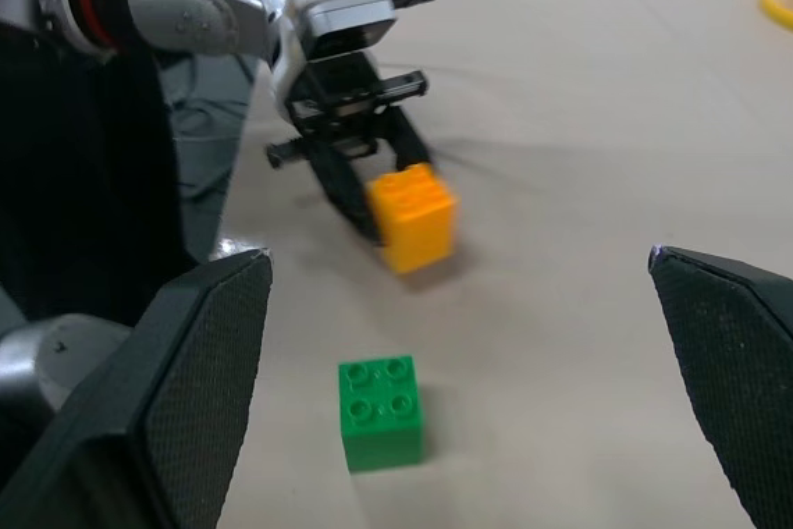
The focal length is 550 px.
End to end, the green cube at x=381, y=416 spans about 4 cm.
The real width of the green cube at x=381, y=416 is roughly 3 cm.
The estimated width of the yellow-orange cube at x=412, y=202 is 4 cm.
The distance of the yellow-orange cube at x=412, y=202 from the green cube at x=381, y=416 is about 10 cm.
